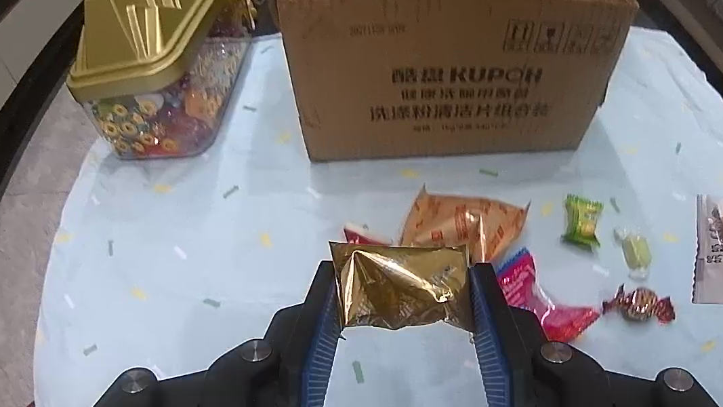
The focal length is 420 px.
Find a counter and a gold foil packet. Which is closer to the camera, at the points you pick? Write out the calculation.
Counter: at (152, 250), depth ≈ 27.6 cm
Gold foil packet: at (400, 294), depth ≈ 10.7 cm
Comparison: 10.7 < 27.6
Closer to the camera: gold foil packet
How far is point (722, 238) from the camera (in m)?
0.120
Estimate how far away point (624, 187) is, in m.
0.319
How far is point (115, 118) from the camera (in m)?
0.292
